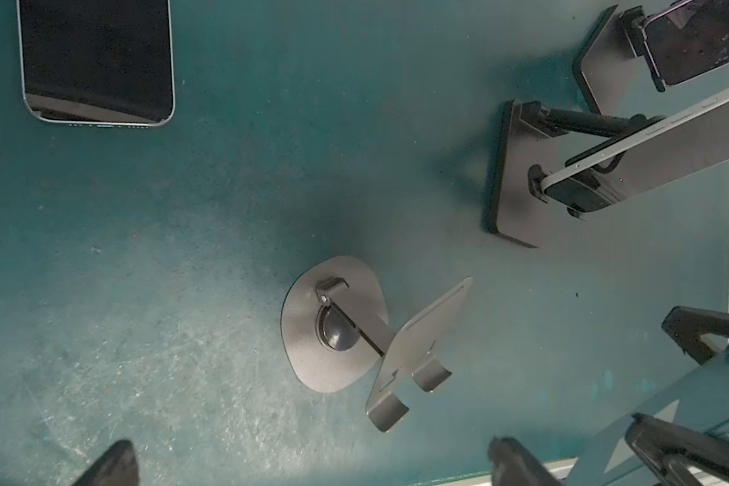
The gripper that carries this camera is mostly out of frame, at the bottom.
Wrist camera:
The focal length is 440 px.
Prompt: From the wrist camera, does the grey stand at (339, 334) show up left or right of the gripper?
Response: right

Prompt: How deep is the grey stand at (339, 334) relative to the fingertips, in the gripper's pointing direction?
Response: 6.7in

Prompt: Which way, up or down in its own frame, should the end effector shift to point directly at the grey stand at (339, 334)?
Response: down

